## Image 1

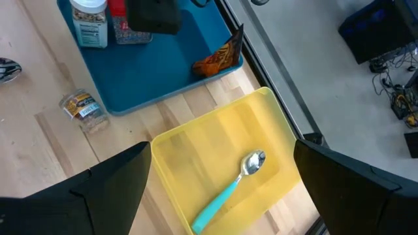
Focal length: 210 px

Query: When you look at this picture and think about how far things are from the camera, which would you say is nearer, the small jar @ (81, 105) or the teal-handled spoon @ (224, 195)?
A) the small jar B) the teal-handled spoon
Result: A) the small jar
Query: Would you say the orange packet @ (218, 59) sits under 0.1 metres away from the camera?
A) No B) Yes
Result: A) No
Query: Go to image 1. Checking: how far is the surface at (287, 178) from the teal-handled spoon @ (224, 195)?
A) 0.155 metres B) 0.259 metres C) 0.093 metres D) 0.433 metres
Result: A) 0.155 metres
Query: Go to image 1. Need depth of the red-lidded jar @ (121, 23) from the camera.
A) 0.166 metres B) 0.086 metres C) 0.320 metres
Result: C) 0.320 metres
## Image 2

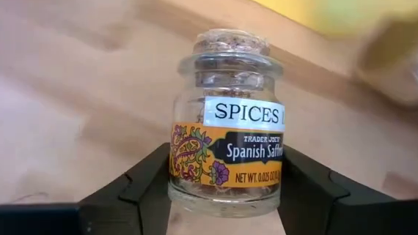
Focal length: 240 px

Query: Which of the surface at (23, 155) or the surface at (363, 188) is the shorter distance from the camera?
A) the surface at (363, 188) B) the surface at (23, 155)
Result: A) the surface at (363, 188)
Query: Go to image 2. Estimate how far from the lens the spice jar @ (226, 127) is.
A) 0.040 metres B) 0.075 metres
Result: B) 0.075 metres
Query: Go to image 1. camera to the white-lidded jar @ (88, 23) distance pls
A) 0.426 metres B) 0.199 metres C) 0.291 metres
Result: C) 0.291 metres
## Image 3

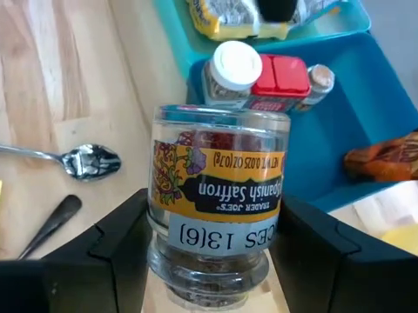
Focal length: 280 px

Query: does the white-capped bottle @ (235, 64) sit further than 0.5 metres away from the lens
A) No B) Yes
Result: A) No
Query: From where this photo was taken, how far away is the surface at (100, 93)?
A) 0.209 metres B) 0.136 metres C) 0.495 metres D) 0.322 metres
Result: D) 0.322 metres
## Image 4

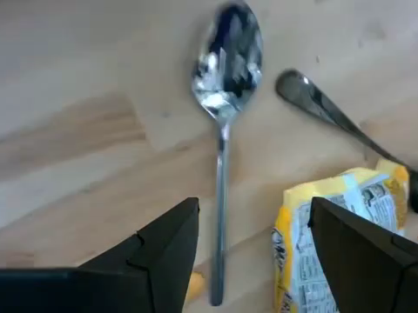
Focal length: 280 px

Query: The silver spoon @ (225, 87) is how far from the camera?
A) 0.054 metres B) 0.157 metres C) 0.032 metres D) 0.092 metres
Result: B) 0.157 metres
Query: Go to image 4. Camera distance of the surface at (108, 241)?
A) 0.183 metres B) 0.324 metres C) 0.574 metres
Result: A) 0.183 metres
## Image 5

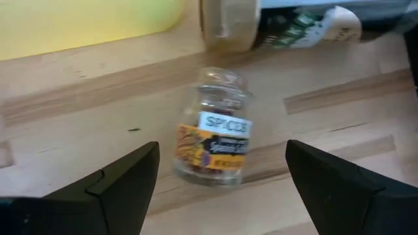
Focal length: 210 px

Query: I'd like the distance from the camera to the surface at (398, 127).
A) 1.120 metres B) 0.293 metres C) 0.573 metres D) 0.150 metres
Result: D) 0.150 metres
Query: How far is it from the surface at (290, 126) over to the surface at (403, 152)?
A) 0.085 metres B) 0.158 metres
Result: A) 0.085 metres
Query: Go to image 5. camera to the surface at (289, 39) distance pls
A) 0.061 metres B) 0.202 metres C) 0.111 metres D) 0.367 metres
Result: C) 0.111 metres
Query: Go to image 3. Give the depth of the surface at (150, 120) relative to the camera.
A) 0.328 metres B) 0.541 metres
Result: A) 0.328 metres
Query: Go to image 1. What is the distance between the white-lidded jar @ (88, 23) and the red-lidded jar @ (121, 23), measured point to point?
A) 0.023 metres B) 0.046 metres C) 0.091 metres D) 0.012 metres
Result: B) 0.046 metres
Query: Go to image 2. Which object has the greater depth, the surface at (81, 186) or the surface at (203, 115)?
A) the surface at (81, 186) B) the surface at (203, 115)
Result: A) the surface at (81, 186)
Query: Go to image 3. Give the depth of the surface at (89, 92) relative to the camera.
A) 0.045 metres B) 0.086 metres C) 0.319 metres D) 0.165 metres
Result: C) 0.319 metres
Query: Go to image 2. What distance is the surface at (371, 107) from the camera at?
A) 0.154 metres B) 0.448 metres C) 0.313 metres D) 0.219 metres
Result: A) 0.154 metres
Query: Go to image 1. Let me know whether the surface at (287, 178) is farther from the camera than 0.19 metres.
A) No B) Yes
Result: B) Yes
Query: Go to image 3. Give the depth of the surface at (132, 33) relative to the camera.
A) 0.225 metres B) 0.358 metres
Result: B) 0.358 metres
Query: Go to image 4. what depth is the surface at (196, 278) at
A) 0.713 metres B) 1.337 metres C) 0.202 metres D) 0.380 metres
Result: C) 0.202 metres
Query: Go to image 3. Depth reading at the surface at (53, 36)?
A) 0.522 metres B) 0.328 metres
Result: B) 0.328 metres
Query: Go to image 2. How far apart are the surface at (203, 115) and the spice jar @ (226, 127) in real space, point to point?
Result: 0.008 metres.
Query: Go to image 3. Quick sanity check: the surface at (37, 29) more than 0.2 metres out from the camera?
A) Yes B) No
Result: A) Yes
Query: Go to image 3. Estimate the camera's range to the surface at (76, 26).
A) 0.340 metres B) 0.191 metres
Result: A) 0.340 metres
